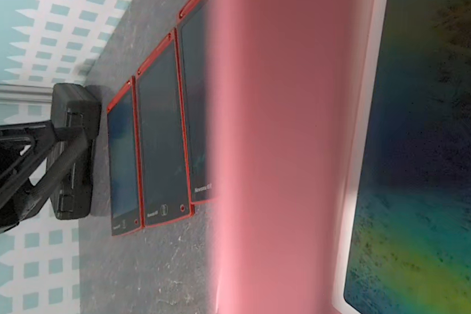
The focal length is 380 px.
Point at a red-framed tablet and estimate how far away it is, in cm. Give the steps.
Position in the image: (162, 136)
Endpoints: (152, 52), (169, 222)
Size in the image = √((169 - 152)² + (222 - 52)²) = 171 px
Actual size ≈ 22.3 cm
Depth = focal length × actual size / size in the image = 380 × 22.3 / 171 = 49.6 cm
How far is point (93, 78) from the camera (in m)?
0.83
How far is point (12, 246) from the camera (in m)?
0.86
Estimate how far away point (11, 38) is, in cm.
76.9
